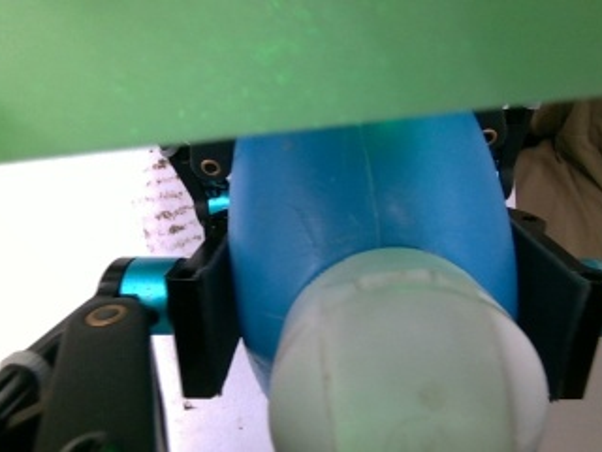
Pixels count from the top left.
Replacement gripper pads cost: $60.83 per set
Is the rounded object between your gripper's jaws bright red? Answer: No, the rounded object between the jaws is blue, with a pale end.
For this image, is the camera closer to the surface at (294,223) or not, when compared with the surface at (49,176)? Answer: yes
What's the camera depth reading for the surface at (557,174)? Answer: 399 mm
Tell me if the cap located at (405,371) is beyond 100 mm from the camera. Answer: no
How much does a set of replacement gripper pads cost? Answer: $60.83 per set
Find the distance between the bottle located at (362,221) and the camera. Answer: 74 mm
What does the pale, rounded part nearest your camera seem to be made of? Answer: It seems to be made of plastic.
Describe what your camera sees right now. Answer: A smooth rounded object with a pale, whitish end sits between the black jaws of my gripper, which has some shiny teal parts. A blurry green surface fills the top of the view. Behind it all are a bright white surface with some dark marks on the left and brownish fabric on the right.
